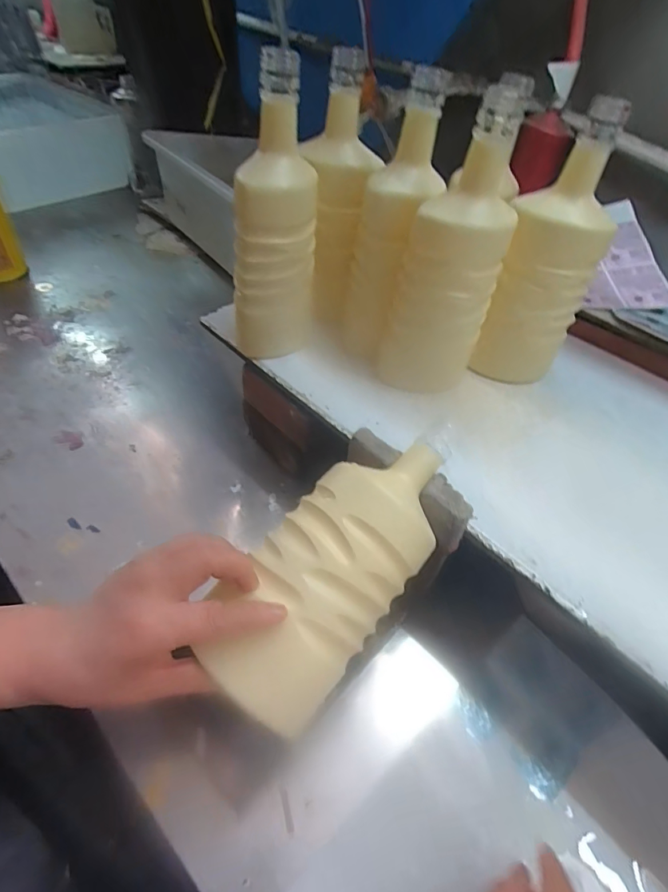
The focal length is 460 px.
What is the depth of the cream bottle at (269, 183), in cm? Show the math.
Edge pixels: (275, 45), (275, 358)
Actual size ≈ 31.0 cm
Size in the image = 358 − 45 = 313 px
Depth = focal length × actual size / size in the image = 460 × 31.0 / 313 = 45.6 cm
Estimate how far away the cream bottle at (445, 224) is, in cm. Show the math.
Edge pixels: (507, 85), (407, 391)
Actual size ≈ 30.6 cm
Size in the image = √((507 − 407)² + (391 − 85)²) = 322 px
Depth = focal length × actual size / size in the image = 460 × 30.6 / 322 = 43.7 cm
